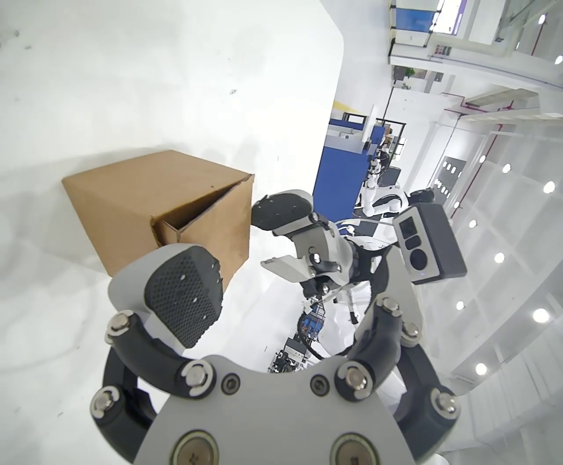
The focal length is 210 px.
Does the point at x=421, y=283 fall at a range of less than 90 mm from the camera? nope
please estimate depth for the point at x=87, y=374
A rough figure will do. 169 mm
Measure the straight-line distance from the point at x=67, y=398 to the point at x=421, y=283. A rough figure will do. 313 mm
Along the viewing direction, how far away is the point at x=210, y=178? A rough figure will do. 142 mm
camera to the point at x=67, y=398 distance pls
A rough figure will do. 156 mm
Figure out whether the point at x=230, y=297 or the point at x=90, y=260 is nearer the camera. the point at x=90, y=260
